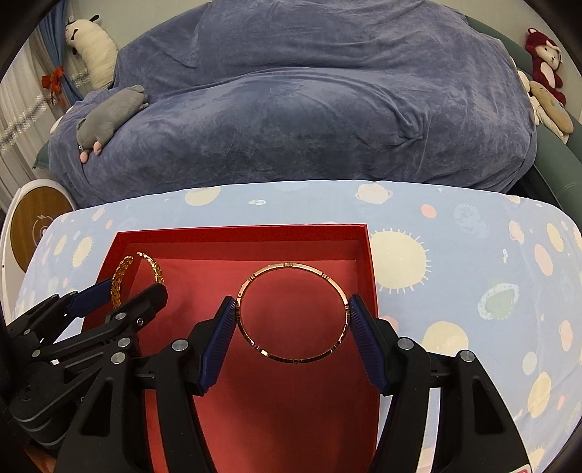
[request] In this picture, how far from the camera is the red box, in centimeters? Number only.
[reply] 13.0
